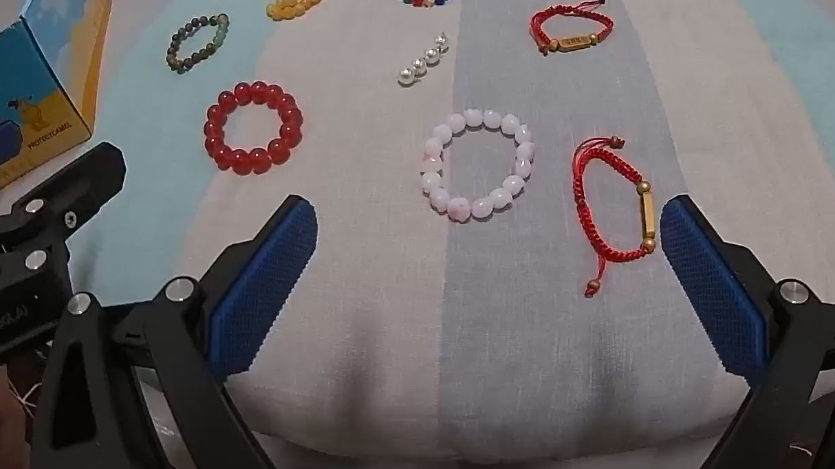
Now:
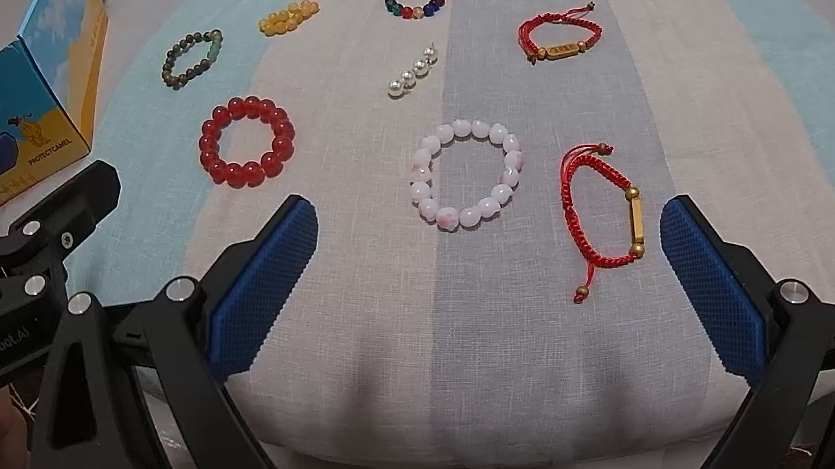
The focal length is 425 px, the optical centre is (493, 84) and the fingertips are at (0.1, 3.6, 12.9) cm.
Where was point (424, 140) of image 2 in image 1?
[435, 129]
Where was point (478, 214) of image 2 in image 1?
[490, 206]
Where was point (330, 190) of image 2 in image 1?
[336, 177]
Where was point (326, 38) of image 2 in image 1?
[335, 24]
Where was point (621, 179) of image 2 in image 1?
[632, 172]
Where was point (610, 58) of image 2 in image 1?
[621, 49]
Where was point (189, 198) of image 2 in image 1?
[192, 185]
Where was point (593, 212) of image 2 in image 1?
[605, 205]
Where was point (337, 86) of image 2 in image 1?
[346, 73]
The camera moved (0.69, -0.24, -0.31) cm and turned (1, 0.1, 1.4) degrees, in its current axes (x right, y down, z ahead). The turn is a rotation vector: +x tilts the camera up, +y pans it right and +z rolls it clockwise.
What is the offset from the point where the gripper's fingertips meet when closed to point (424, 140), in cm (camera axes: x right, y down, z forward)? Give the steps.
Same point in image 1: (435, 129)
Lens distortion: too large to triangulate
Depth ≈ 25.5 cm
Right of the camera = (x − centre x) × depth / focal length = (424 − 493) × 25.5 / 425 = -4.1 cm
Down from the camera = (y − centre y) × depth / focal length = (140 − 84) × 25.5 / 425 = 3.4 cm
Offset = (right, down, depth) − fingertips = (-4.1, 3.4, 25.5) − (0.1, 3.6, 12.9) = (-4.2, -0.2, 12.6) cm
Between the fingers? no
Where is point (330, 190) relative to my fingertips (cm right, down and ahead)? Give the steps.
Same point in image 1: (336, 177)
Lens distortion: small
Without the rotation = (336, 177) rotated by (-1, -0.1, -1.4) degrees = (337, 189)
Shift in x = 337 − 330 = 7 px, too small to triangulate
Depth ≈ 22.9 cm
Right of the camera ≈ -9.5 cm
Down from the camera ≈ 6.2 cm
Offset = (right, down, depth) − fingertips = (-9.5, 6.2, 22.9) − (0.1, 3.6, 12.9) = (-9.6, 2.6, 10.0) cm
Between the fingers? no
